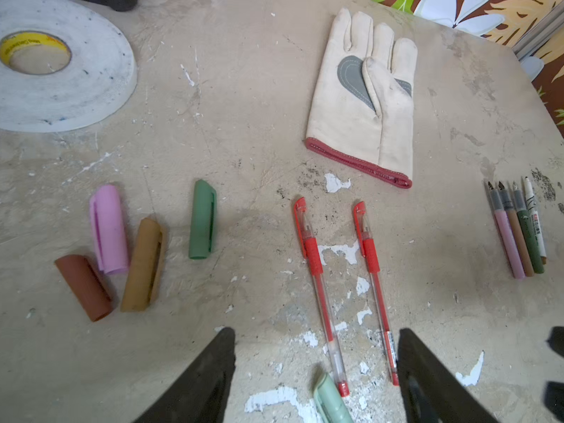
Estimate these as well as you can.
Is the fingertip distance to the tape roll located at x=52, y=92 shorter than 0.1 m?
no
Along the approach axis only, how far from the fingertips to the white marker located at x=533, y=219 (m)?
0.225 m in the pointing direction.
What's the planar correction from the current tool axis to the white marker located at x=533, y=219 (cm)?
The gripper should go 30.8 cm to the right and 7.3 cm down.
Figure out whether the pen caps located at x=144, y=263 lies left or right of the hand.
Hmm, left.
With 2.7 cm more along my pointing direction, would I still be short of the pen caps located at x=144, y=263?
yes
